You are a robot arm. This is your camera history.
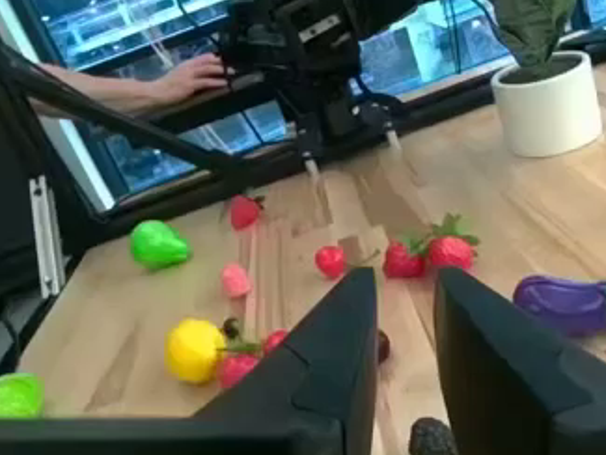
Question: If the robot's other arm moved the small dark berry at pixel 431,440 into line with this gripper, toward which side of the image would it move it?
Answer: left

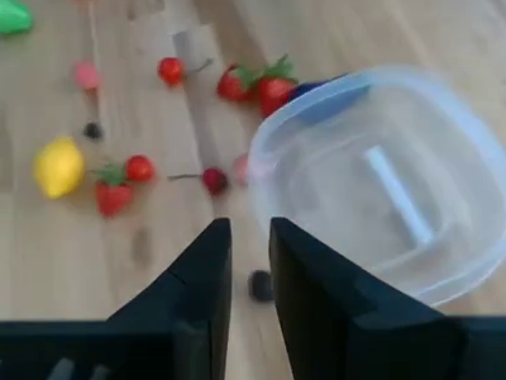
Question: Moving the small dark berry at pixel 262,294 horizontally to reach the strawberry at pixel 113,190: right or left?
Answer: left

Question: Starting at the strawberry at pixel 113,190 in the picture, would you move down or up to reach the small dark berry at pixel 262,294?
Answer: down

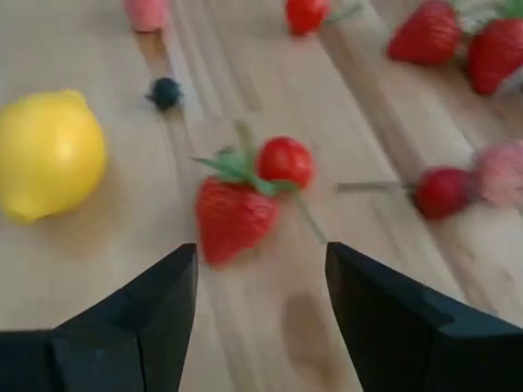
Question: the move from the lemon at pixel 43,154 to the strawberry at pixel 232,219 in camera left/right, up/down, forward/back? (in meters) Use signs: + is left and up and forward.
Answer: [-0.067, -0.023, 0.003]

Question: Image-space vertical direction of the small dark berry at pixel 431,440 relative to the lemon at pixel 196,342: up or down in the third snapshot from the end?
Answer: down

